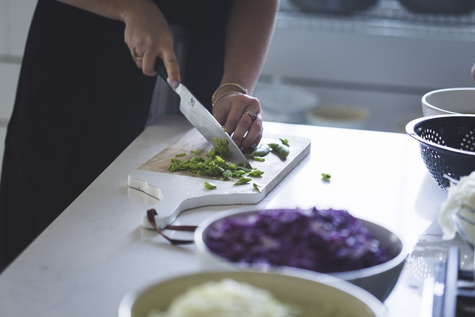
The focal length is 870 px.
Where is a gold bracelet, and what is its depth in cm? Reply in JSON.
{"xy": [226, 85], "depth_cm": 173.7}
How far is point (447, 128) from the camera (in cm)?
147.8
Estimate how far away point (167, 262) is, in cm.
119.4
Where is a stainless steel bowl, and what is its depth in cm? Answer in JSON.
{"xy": [358, 277], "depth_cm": 103.1}
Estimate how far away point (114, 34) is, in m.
1.751
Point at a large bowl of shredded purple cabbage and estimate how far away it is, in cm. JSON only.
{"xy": [304, 244], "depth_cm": 105.0}
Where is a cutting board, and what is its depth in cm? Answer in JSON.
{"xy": [192, 184], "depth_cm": 140.5}
